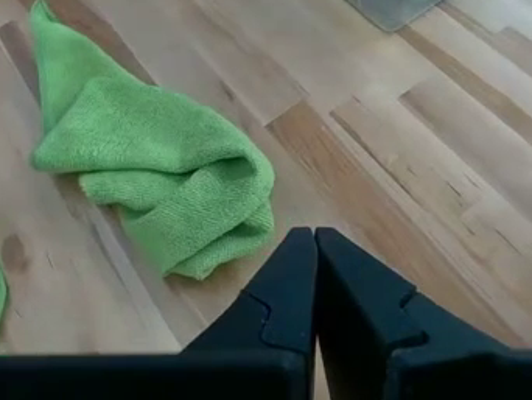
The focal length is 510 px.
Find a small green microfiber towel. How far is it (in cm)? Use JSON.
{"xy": [162, 159], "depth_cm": 33.7}
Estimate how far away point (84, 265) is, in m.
0.343
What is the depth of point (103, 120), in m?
0.369
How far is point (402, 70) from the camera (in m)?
0.389
